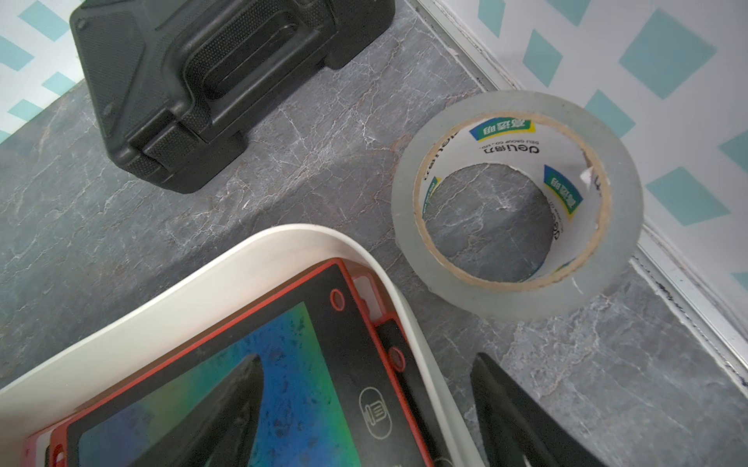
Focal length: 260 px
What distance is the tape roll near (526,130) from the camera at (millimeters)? 134
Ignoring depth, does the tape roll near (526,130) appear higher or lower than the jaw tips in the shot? higher
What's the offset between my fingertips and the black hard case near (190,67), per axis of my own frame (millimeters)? 132 left; 100 up; 156 forward
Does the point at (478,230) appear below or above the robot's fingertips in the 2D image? above
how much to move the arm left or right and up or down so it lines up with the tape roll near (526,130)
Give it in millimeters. 80 right; 69 up
